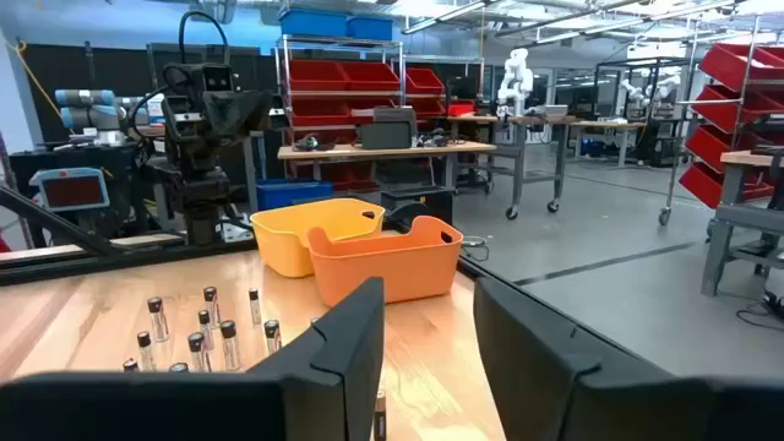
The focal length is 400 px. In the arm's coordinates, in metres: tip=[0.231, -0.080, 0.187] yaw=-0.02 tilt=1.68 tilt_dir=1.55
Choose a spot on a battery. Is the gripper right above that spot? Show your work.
Battery: pixel (271, 325)
Going straight down, the gripper lands: below the image
Gap right in the image: about -0.136 m
Gap up in the image: about 0.244 m
Image right, in the arm's axes = (cos(yaw), sin(yaw)) = (cos(-0.02), sin(-0.02)) = (1.000, -0.020)
Image up, in the arm's axes = (-sin(yaw), cos(yaw)) = (0.020, 1.000)
Move = gap right * image right + gap up * image up = -0.136 * (1.000, -0.020) + 0.244 * (0.020, 1.000) = (-0.131, 0.247) m
Target = tip + move = (0.231, -0.080) + (-0.131, 0.247) = (0.100, 0.167) m
Distance to move = sqrt((-0.131)^2 + 0.247^2) = 0.280 m
Lined up (within 0.02 m)? 0.280 >= 0.02, so no
